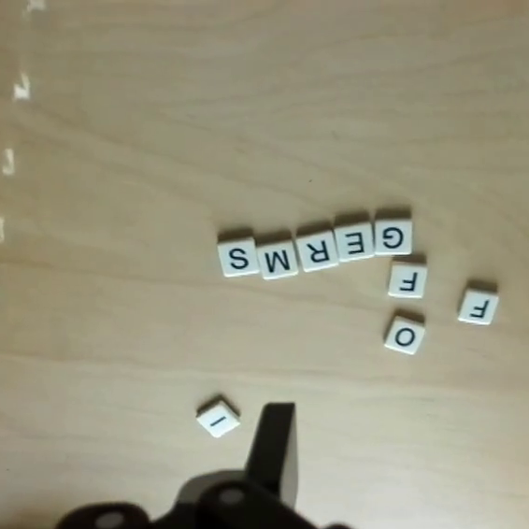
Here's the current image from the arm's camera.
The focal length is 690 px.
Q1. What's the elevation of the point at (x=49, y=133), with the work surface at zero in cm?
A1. 0.0 centimeters.

